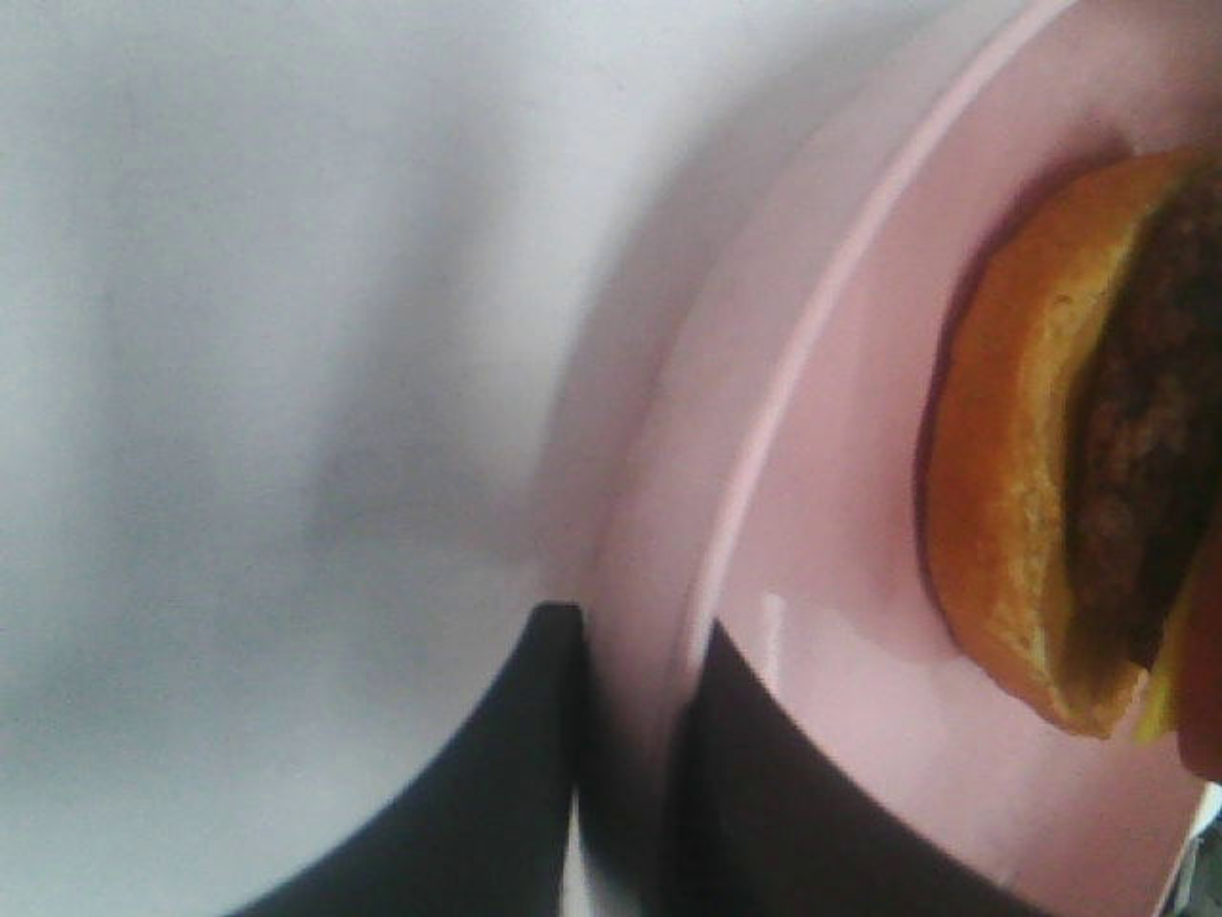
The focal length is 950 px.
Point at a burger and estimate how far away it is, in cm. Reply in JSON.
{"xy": [1075, 472], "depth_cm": 14.0}
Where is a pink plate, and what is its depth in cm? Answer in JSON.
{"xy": [816, 635], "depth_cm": 15.2}
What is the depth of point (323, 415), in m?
0.118
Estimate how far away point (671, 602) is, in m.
0.092
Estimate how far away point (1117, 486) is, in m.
0.135
